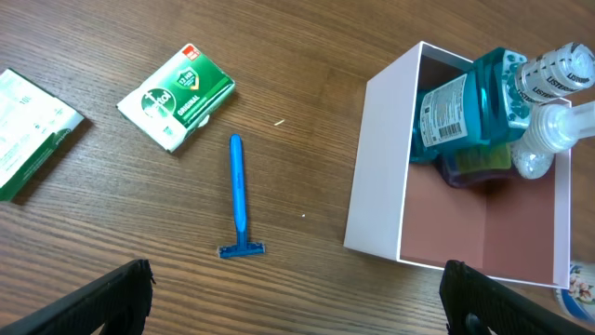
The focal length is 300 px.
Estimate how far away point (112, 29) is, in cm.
27.7
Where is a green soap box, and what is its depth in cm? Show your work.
Location: (178, 97)
Opposite edges: (144, 131), (212, 62)
Span in pixels = √((212 - 144)² + (131 - 62)²) = 97 px
Actual span ≈ 8.5 cm
Distance = focal length · actual span / span in pixels = 300 · 8.5 / 97 = 26.3 cm
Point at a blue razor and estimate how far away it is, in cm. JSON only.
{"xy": [246, 247], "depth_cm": 27.7}
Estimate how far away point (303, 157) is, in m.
0.32
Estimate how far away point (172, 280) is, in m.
0.26
